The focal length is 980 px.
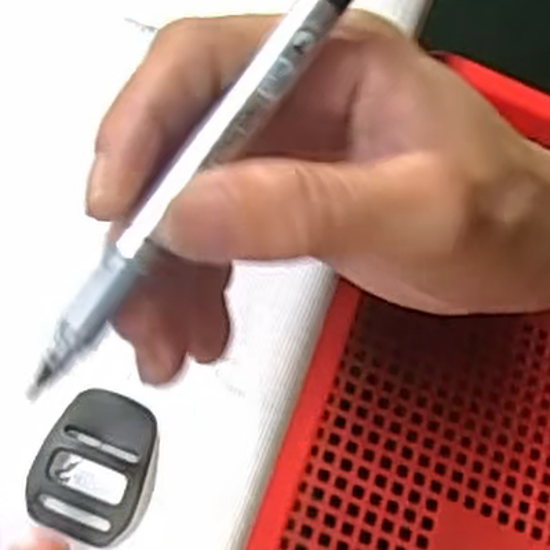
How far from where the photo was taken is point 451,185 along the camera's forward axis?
0.196 meters

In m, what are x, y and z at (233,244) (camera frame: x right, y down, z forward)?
(-0.008, -0.006, 0.186)

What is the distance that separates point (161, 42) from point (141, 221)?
0.038m

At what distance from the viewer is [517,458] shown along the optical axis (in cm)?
43.7

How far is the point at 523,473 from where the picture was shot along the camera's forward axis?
43.5cm

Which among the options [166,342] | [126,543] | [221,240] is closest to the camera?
[221,240]

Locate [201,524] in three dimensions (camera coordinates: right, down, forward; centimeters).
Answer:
(-2.0, 6.6, 26.8)

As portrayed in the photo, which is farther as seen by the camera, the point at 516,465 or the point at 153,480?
the point at 516,465

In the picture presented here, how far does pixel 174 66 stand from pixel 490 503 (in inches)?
11.44

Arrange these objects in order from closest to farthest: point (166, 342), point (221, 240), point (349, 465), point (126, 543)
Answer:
1. point (221, 240)
2. point (166, 342)
3. point (126, 543)
4. point (349, 465)

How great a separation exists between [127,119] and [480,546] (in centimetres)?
29.1

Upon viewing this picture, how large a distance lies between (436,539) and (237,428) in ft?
0.547

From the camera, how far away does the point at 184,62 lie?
0.192 m

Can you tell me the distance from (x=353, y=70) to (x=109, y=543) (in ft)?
0.452

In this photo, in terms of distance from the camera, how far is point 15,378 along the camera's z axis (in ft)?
0.907

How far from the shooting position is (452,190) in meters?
0.196

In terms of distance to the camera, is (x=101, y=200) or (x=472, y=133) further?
(x=472, y=133)

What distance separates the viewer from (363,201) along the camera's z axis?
189 millimetres

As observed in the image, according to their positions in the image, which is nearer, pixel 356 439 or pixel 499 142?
pixel 499 142

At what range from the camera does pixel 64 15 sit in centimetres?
32.9

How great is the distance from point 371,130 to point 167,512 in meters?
0.120

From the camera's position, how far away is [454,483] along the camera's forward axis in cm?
42.4

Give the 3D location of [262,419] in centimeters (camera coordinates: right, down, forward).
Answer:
(-0.4, 4.0, 28.0)
